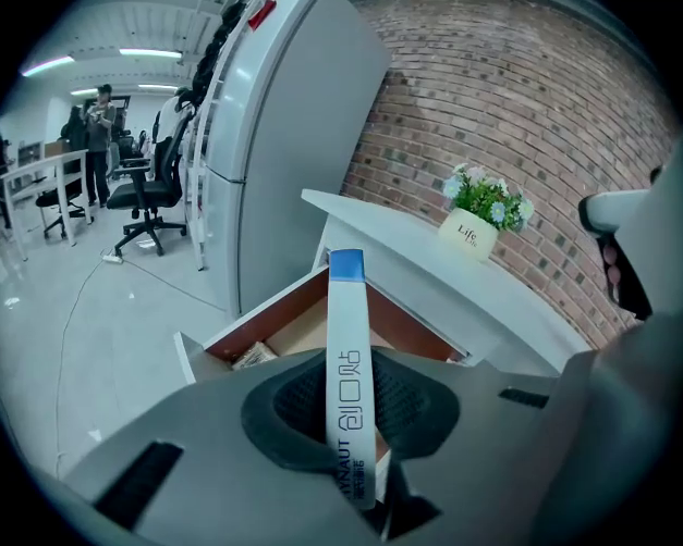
Looking at the surface at column 418, row 199 and the surface at column 202, row 255, the one further back is the surface at column 202, row 255.
The camera's distance to the surface at column 439, row 307 comes out to 0.197 m.
Measured from the camera, the surface at column 489, row 320 is 0.154 m away.
